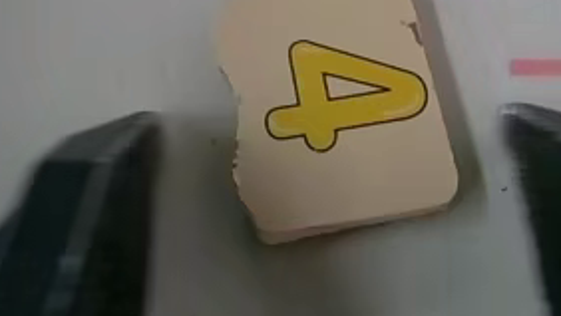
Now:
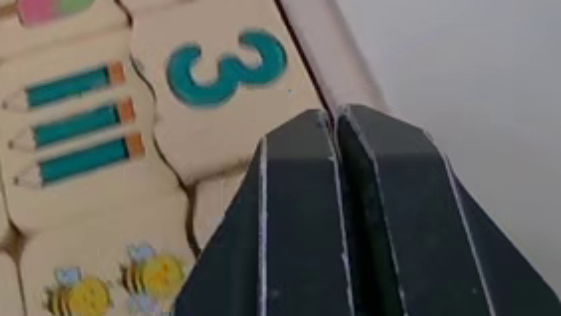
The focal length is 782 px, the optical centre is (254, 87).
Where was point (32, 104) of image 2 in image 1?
out of view
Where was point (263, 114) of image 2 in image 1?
out of view
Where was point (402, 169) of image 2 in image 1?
on the gripper
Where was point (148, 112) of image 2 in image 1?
out of view
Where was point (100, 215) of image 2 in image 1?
out of view
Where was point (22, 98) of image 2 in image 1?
out of view
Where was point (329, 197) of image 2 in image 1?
on the gripper
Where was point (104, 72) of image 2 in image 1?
out of view
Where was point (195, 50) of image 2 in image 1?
out of view
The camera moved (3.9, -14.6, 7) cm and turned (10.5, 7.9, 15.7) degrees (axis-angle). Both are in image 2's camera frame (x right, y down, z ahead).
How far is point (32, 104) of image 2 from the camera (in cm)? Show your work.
Match in image 1: out of view, so can't triangulate
Estimated depth ≈ 13.6 cm
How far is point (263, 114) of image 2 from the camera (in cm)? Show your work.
Match in image 1: out of view, so can't triangulate
Estimated depth ≈ 13.1 cm
